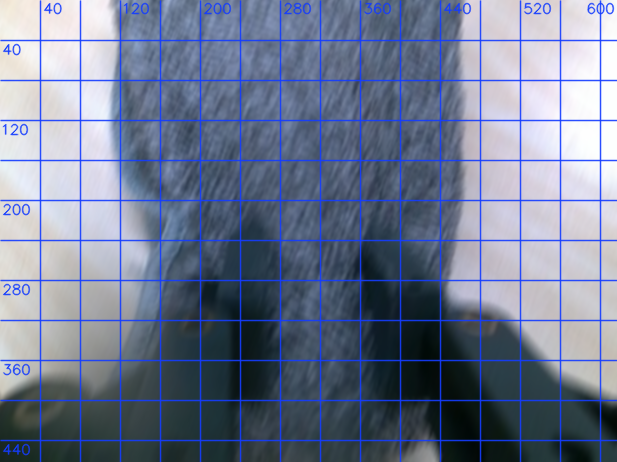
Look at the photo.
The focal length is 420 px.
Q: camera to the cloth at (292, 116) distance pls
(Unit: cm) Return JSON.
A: {"value_cm": 10.3}
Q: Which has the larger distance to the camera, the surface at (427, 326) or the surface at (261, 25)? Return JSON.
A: {"value": "surface at (261, 25)"}
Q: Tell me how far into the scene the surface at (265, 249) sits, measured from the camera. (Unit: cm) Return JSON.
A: {"value_cm": 8.9}
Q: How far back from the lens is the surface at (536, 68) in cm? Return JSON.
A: {"value_cm": 15.3}
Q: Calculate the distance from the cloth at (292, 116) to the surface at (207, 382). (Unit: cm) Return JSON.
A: {"value_cm": 6.8}
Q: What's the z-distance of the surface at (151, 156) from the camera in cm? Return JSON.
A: {"value_cm": 9.7}
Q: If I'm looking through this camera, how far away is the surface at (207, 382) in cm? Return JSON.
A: {"value_cm": 5.6}
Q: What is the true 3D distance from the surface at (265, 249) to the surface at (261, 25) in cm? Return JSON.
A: {"value_cm": 6.3}
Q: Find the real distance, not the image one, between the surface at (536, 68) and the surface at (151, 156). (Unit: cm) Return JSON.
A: {"value_cm": 13.6}
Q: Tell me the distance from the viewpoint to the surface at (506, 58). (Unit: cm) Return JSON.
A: {"value_cm": 15.3}
